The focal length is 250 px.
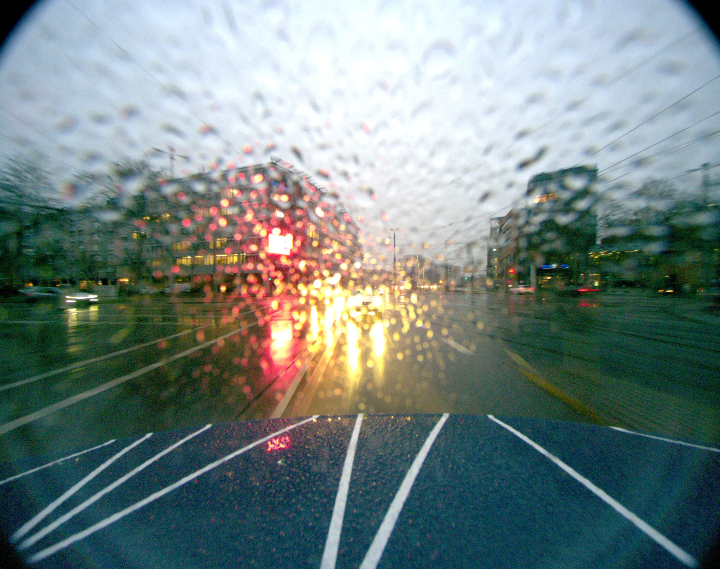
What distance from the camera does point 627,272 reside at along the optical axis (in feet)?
218

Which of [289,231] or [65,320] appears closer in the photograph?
[65,320]

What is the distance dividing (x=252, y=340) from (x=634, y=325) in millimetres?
13525

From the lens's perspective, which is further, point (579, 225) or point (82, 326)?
point (579, 225)

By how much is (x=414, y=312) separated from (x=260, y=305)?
12.7m

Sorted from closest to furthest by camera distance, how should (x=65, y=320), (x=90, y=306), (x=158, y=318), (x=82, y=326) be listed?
(x=82, y=326) < (x=158, y=318) < (x=65, y=320) < (x=90, y=306)

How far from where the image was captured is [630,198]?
45.1 metres

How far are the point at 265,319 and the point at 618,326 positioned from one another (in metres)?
14.6

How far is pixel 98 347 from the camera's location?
7.42 metres

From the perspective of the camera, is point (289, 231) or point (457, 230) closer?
point (457, 230)

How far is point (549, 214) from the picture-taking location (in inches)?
1936

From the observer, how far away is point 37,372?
5.33 metres

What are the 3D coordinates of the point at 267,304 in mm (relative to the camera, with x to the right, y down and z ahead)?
(-7639, 1427, 20619)

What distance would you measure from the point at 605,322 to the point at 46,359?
1811 cm

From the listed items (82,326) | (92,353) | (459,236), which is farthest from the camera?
(459,236)

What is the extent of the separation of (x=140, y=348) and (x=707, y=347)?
590 inches

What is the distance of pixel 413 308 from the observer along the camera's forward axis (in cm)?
1612

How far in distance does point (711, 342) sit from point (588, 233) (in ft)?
150

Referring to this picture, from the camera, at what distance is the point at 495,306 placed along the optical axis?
17.1 m

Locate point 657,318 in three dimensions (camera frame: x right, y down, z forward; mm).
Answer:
(13227, 1393, 11291)

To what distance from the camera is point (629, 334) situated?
7.92 metres

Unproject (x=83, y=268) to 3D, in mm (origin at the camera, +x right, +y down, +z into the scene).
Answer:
(-70021, -4699, 63669)

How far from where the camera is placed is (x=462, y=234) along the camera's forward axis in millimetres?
24387
